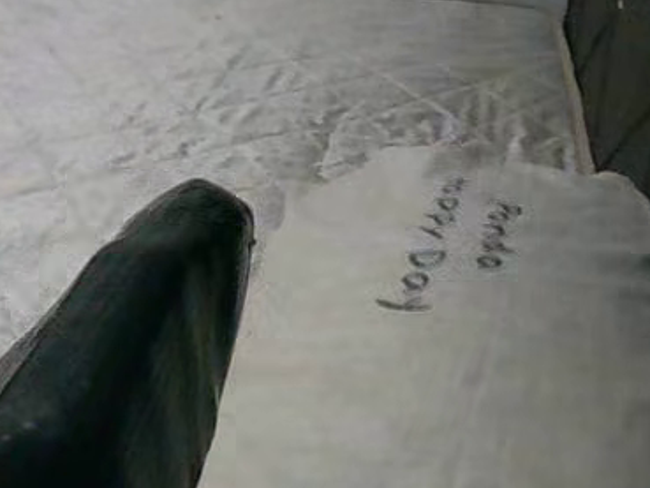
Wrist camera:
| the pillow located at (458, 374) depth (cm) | 35.9 |
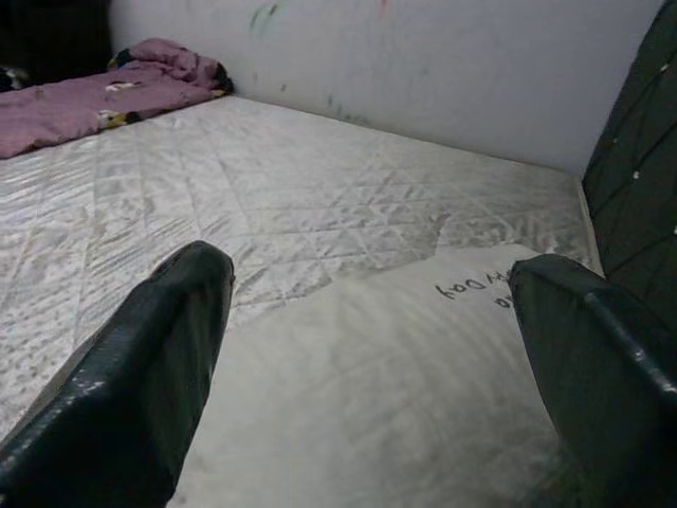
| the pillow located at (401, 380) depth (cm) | 36.8 |
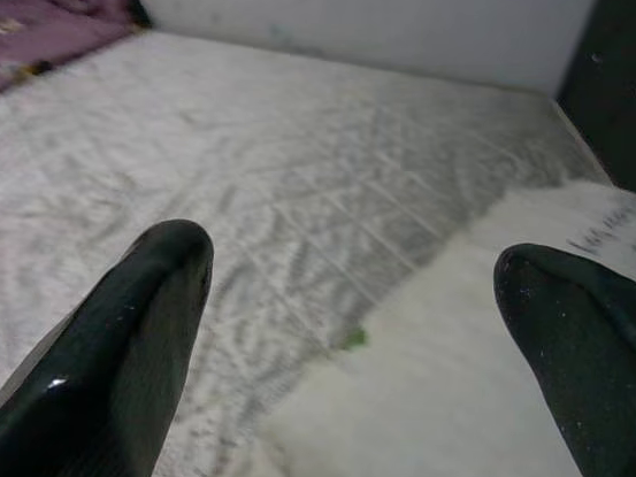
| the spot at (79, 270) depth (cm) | 59.6 |
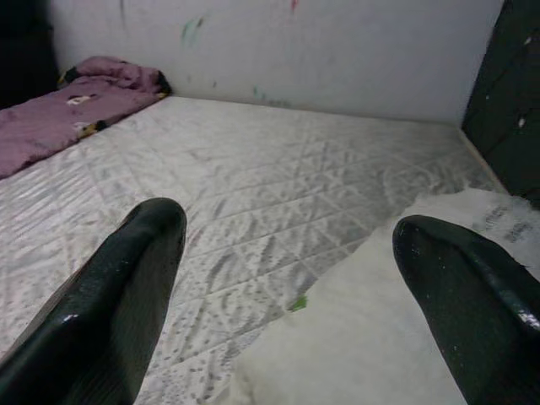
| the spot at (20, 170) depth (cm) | 91.9 |
